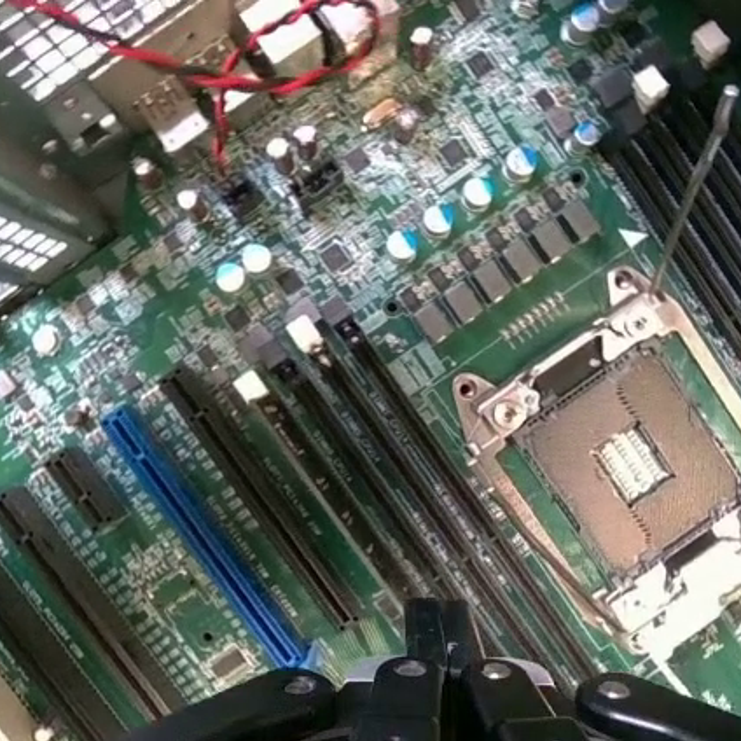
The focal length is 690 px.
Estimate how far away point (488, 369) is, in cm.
20.5
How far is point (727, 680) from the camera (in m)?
0.212
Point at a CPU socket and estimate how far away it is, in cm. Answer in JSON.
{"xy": [635, 467], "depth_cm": 20.7}
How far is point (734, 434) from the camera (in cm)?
20.8
